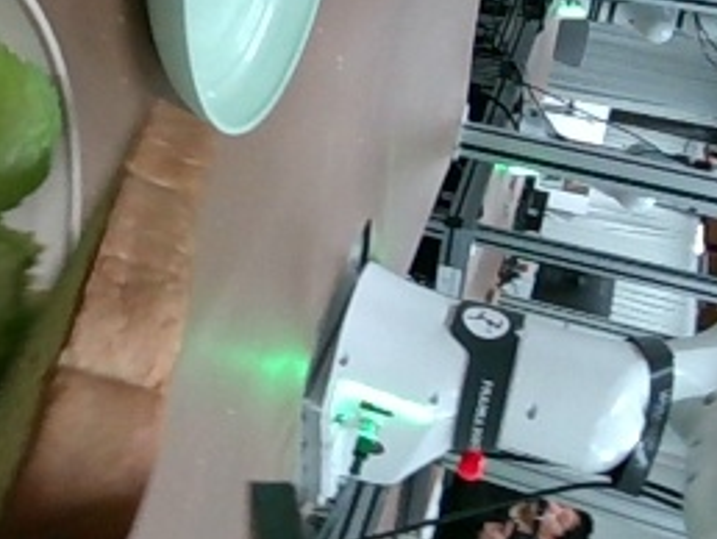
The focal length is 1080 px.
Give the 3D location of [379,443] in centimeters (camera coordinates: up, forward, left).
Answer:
(-15.0, 99.3, -1.4)

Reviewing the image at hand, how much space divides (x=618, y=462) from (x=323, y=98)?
46.3 centimetres

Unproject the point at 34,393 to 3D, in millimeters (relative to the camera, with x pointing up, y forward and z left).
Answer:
(-17, 142, 43)

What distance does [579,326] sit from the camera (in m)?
0.995

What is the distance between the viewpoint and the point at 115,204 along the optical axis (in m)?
0.167

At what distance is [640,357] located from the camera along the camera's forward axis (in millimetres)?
965

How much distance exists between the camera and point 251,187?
0.603 metres

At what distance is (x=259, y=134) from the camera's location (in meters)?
0.596

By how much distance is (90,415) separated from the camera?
0.136 meters

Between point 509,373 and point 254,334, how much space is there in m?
0.327

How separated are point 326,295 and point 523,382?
0.596ft

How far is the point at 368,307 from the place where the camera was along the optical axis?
986 mm

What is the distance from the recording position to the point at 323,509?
106.8 centimetres

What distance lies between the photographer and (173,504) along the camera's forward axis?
1.965ft

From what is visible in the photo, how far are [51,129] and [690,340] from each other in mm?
852

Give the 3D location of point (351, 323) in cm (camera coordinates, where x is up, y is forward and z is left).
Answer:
(-4.6, 97.4, 0.9)
